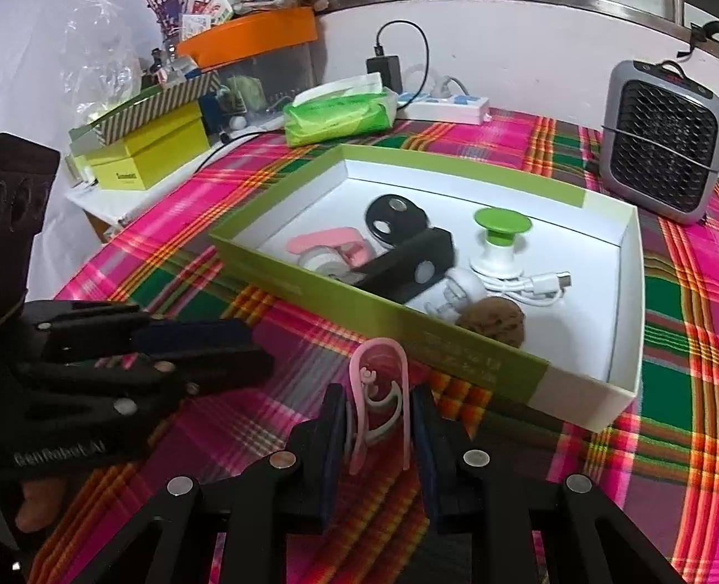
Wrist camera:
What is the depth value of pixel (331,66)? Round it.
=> approximately 24 inches
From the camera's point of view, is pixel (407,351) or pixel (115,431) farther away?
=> pixel (407,351)
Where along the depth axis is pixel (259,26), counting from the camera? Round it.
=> approximately 17 inches
